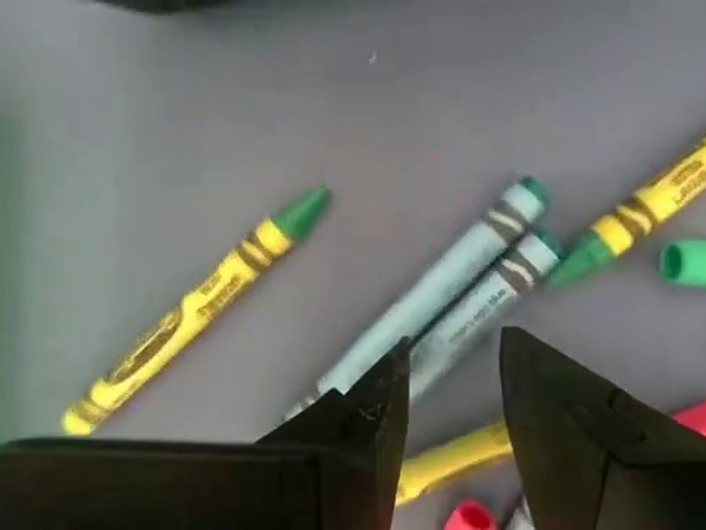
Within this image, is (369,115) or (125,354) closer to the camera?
(369,115)

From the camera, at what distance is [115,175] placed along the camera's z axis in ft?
0.420

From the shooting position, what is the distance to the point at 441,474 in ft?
0.367

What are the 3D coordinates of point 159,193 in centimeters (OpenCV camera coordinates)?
(-4.9, -1.8, 12.6)

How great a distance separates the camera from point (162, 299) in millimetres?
129

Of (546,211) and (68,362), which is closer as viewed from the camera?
(546,211)

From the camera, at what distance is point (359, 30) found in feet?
0.364

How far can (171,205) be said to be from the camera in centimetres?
12.6

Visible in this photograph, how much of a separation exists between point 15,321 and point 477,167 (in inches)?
5.14

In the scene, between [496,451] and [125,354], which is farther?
[125,354]

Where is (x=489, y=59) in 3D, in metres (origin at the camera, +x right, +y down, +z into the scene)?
(0.031, -0.046, 0.105)

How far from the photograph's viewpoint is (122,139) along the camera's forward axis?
0.415ft

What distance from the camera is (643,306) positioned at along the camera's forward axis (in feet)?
0.339

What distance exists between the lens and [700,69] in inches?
3.78

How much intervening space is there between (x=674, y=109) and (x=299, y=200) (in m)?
0.087

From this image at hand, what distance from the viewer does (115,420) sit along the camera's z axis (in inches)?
5.34

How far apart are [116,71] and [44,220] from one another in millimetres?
44

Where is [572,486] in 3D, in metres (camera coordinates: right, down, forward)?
(0.031, 0.032, 0.064)

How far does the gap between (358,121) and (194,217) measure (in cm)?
4.8

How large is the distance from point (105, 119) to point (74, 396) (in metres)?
0.075

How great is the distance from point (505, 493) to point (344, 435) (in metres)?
0.076
